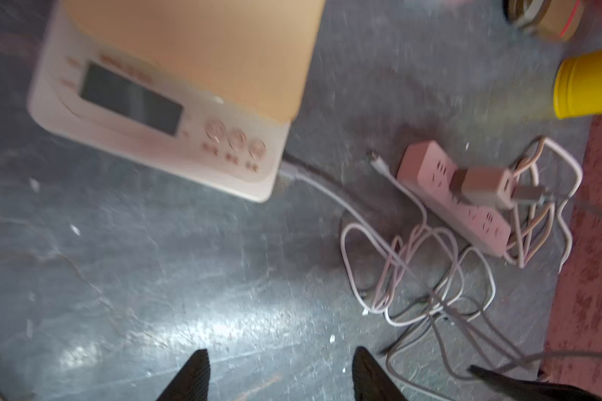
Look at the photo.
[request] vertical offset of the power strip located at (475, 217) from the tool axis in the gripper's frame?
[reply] Go 4.9 cm down.
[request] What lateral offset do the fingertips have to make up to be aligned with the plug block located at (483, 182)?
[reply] About 19.7 cm to the right, I think.
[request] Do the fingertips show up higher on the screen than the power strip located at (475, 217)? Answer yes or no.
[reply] No.
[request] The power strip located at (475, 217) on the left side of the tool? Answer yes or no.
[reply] No.
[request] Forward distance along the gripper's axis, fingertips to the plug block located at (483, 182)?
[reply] About 17.0 cm, forward only.
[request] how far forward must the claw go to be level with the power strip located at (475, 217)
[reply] Estimated 21.0 cm.
